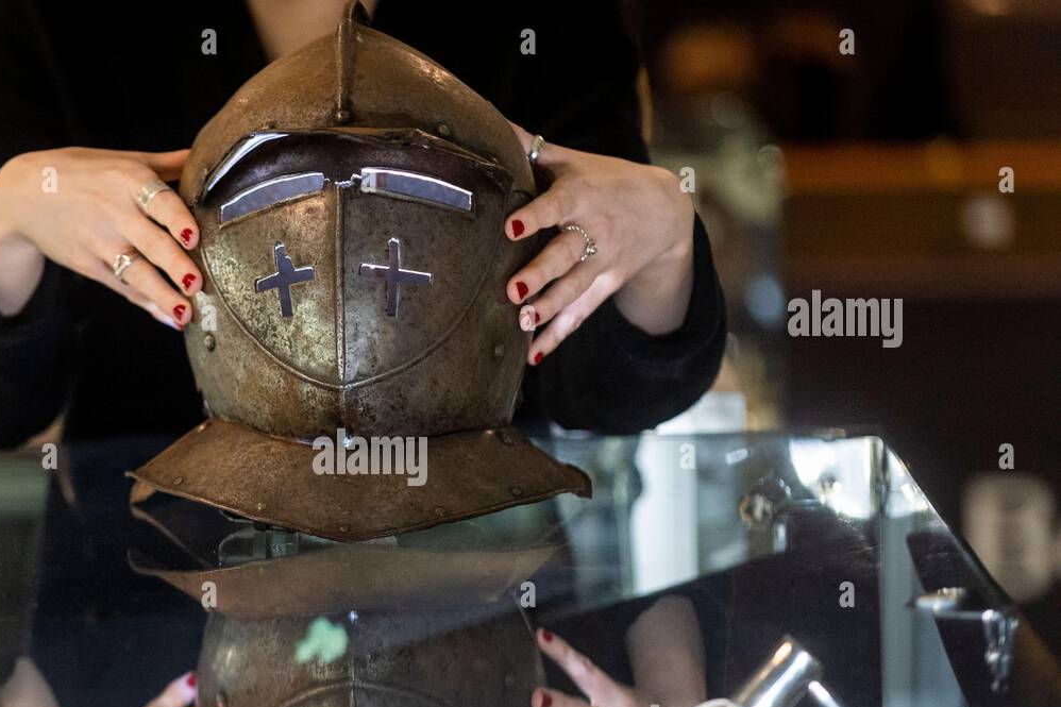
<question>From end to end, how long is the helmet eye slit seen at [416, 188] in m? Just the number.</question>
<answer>0.08</answer>
